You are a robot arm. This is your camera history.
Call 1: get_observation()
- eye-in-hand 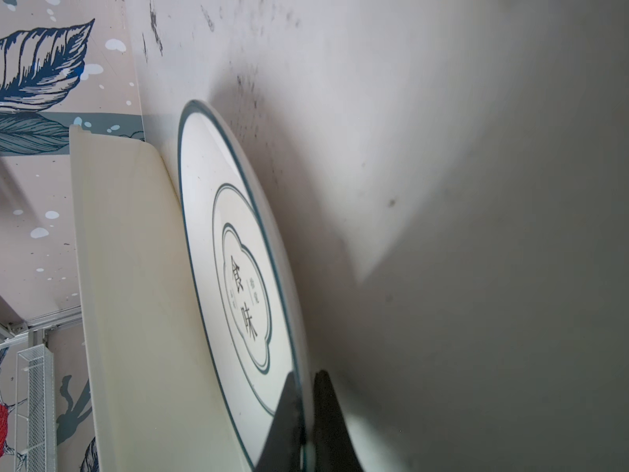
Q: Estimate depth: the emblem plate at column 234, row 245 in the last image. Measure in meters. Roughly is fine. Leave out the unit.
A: 0.14
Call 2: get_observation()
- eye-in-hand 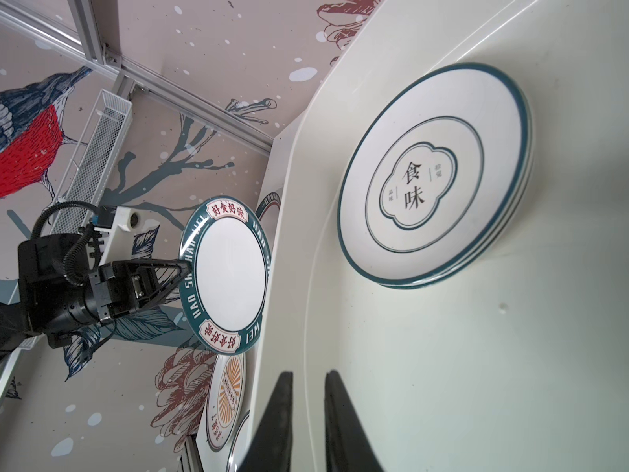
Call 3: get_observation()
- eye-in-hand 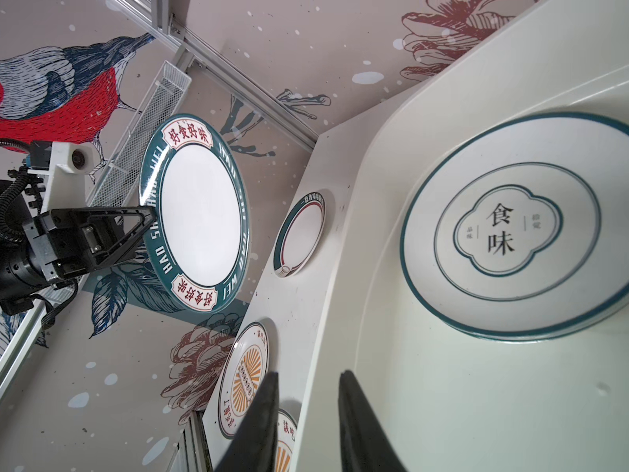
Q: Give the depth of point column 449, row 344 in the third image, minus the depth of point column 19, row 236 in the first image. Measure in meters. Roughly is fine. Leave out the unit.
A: -0.33
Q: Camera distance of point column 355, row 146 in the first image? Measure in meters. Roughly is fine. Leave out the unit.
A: 0.07
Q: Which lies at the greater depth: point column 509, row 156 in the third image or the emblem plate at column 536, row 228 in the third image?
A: point column 509, row 156 in the third image
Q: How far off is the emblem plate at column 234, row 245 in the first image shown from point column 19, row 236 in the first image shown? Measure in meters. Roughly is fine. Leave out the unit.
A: 0.75
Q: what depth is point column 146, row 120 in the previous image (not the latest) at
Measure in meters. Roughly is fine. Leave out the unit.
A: 0.62
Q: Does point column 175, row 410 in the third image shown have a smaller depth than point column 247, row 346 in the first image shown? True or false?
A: False
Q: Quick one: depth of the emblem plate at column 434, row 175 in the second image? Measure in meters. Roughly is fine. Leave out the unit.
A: 0.22
